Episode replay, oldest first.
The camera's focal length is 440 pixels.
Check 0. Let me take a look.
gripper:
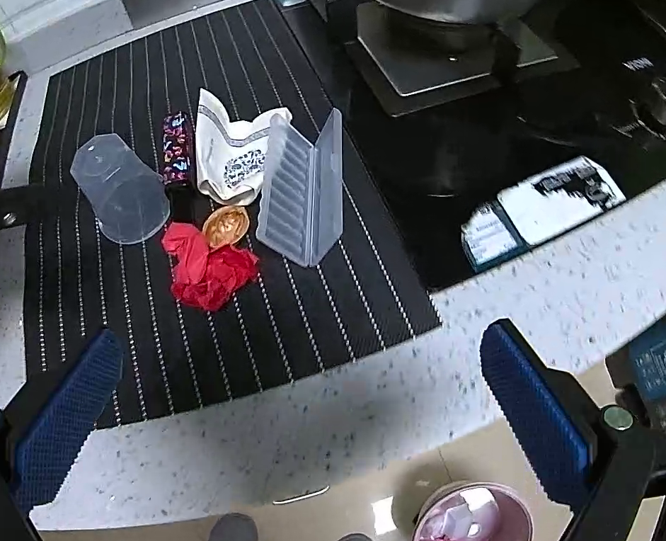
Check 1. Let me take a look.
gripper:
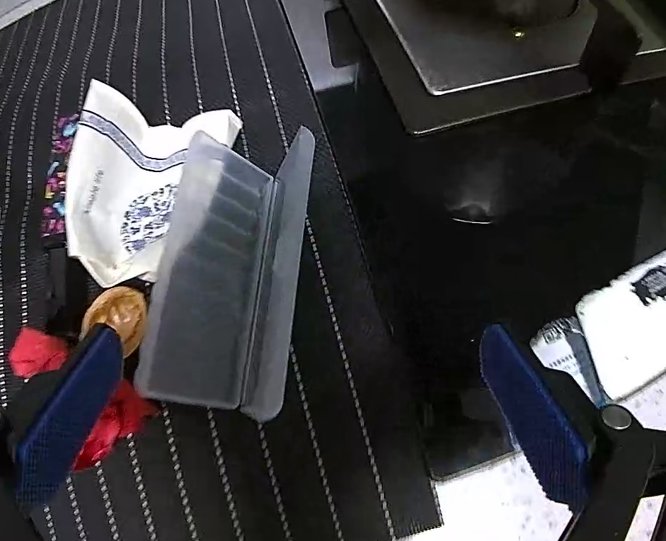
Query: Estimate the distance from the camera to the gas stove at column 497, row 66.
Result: Around 7.9 inches.
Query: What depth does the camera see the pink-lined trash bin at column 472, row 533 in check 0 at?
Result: Around 29.7 inches.
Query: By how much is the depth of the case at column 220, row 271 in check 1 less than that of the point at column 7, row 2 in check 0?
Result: 6.9 inches.
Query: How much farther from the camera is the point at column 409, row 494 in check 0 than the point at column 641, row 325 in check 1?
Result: 29.3 inches.
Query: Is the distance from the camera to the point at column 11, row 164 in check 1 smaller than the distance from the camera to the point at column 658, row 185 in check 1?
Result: No.
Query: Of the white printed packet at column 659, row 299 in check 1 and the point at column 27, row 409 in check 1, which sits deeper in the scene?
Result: The white printed packet at column 659, row 299 in check 1.
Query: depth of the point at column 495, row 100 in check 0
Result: Around 13.6 inches.
